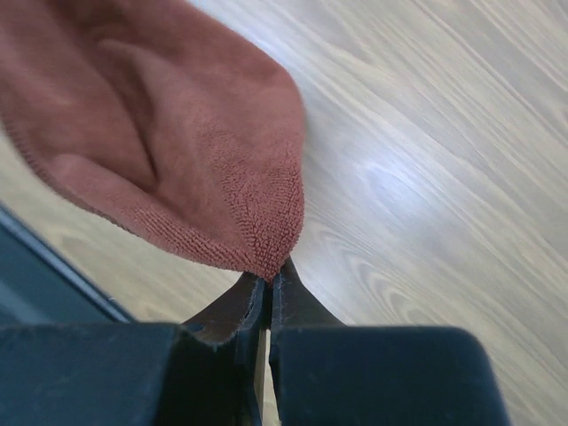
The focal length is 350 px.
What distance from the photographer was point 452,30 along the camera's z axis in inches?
11.05

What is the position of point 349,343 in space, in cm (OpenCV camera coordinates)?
(0.6, 1.2, 3.3)

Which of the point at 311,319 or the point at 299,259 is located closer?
the point at 311,319

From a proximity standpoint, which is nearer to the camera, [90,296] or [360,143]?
[360,143]

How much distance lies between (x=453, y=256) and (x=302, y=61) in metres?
0.21

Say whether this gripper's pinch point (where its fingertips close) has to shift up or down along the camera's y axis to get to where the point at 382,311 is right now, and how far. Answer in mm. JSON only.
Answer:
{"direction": "down", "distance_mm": 70}

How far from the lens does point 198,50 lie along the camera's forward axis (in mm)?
283

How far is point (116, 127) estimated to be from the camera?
27.4 cm

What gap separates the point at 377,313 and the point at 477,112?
0.20m

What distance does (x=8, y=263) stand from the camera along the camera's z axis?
1.123 feet

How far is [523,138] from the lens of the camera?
0.29 meters

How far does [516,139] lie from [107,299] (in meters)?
0.40

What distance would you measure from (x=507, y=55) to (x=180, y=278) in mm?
342

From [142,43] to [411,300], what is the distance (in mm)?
321

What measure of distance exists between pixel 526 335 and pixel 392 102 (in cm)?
24.6

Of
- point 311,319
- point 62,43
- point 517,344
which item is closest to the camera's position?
point 311,319

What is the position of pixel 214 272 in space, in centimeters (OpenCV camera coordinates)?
(-6.7, 5.4, 33.0)

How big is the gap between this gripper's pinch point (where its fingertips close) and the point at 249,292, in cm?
5.1

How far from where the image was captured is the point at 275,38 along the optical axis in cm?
29.1

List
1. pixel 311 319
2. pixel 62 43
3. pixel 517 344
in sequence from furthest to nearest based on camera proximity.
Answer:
pixel 517 344 > pixel 62 43 > pixel 311 319

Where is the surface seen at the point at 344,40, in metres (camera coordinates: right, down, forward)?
(0.049, -0.144, 0.287)

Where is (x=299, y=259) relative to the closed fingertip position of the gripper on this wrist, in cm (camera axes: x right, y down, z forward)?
(1.8, 2.1, 17.3)

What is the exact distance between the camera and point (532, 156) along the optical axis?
0.29 metres

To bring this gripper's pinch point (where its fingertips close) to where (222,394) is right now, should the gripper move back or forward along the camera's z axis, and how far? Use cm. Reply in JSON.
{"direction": "back", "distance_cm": 9.5}

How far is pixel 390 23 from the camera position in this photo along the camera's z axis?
0.927 ft

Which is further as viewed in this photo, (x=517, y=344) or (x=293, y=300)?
(x=517, y=344)

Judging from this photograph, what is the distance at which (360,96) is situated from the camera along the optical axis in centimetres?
29.4
